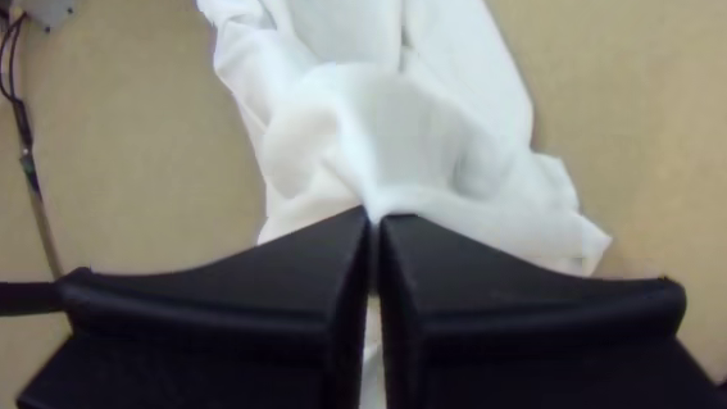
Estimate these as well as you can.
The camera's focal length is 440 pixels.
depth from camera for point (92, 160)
36.2 centimetres or so.

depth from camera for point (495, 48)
31.1 centimetres or so.

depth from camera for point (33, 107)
38.2 centimetres or so.

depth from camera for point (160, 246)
34.4 centimetres or so.

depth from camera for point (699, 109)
29.0 centimetres or so.

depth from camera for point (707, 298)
27.8 centimetres or so.

